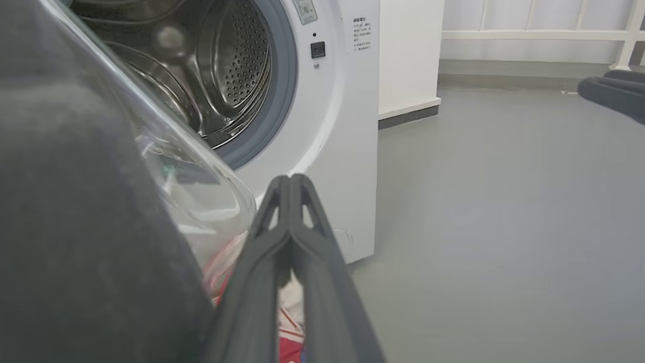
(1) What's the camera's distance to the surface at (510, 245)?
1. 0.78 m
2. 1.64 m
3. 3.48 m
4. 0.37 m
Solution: 1
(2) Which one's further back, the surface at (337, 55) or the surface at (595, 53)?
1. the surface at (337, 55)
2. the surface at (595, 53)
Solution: 2
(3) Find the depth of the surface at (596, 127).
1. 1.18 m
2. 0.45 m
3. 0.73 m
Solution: 1
